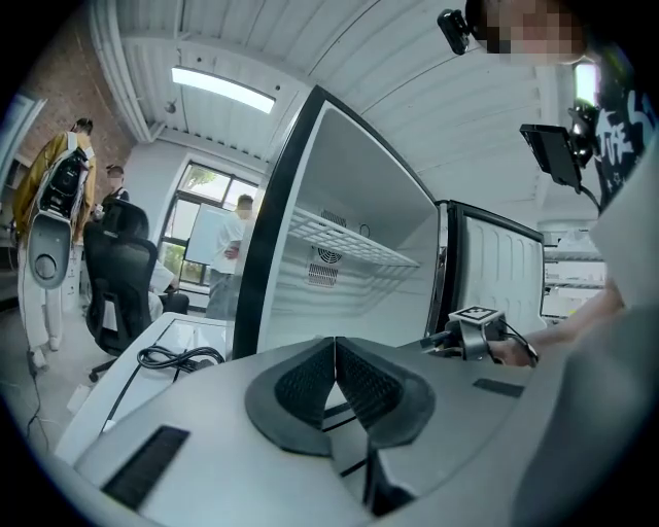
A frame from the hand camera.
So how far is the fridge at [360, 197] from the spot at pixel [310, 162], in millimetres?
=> about 154 millimetres
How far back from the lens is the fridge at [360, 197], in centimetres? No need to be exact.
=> about 36 centimetres
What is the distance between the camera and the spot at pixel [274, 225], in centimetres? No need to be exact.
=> about 13 centimetres
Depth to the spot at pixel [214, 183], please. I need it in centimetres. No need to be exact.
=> about 248 centimetres
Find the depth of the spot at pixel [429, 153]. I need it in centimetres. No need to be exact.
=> about 170 centimetres
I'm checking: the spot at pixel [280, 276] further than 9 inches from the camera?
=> yep
